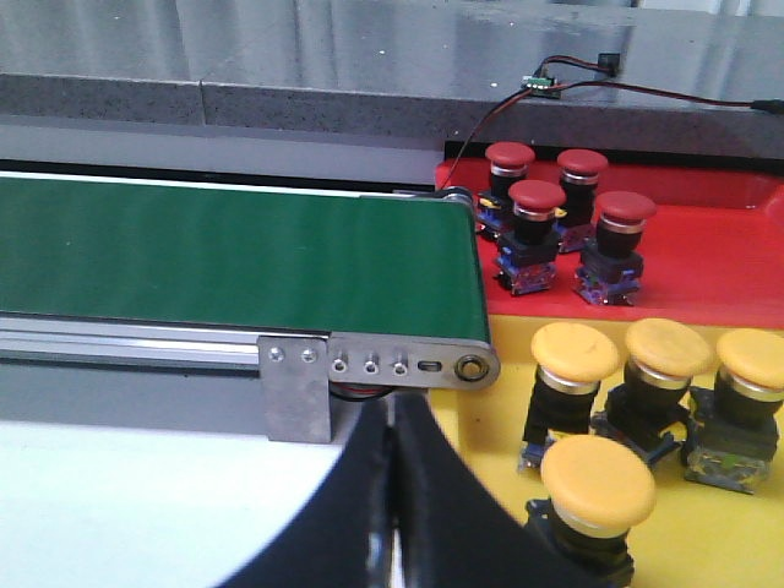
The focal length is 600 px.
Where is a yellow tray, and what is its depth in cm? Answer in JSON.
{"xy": [708, 535], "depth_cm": 27.8}
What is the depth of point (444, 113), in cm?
53.3
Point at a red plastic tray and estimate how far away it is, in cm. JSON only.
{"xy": [712, 248], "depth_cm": 50.6}
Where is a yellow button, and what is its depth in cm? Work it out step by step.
Location: (578, 354)
Endpoints: (532, 352), (616, 352)
Span in the image = 616 − 532 = 84 px
Physical span ≈ 3.7 cm
Distance = focal length × physical span ÷ span in the image = 600 × 3.7 ÷ 84 = 26.4 cm
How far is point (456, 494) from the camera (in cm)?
7.8
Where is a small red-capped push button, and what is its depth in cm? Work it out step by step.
Location: (537, 199)
Endpoints: (513, 200), (565, 200)
Span in the image = 565 − 513 = 52 px
Physical span ≈ 3.4 cm
Distance = focal length × physical span ÷ span in the image = 600 × 3.4 ÷ 52 = 39.2 cm
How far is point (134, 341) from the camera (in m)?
0.291
